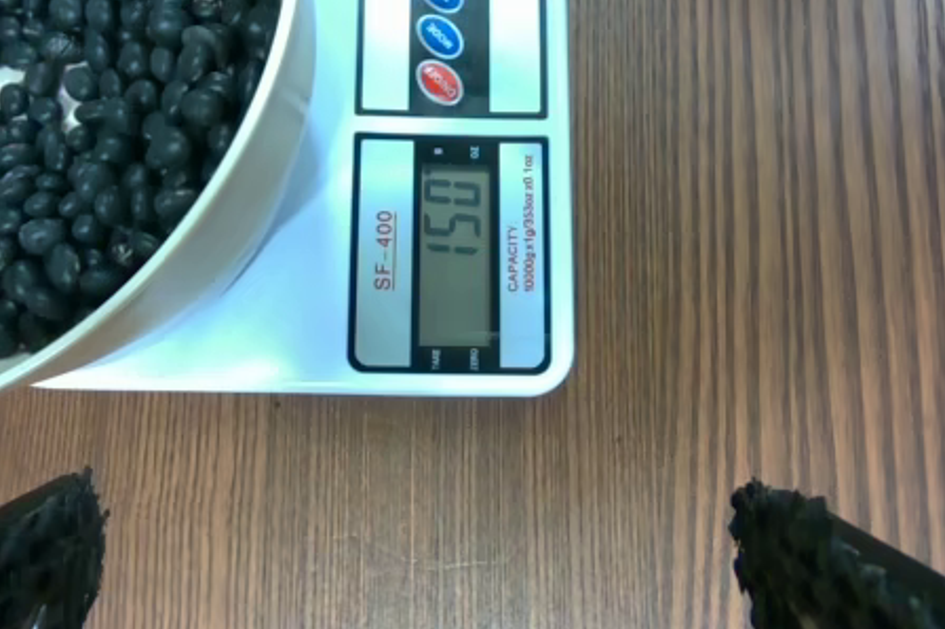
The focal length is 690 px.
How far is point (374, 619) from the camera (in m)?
0.198
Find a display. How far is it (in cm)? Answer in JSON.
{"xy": [456, 186], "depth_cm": 19.5}
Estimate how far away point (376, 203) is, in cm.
19.4
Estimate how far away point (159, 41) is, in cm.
16.9
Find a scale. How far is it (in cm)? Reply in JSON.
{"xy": [399, 296], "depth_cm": 19.0}
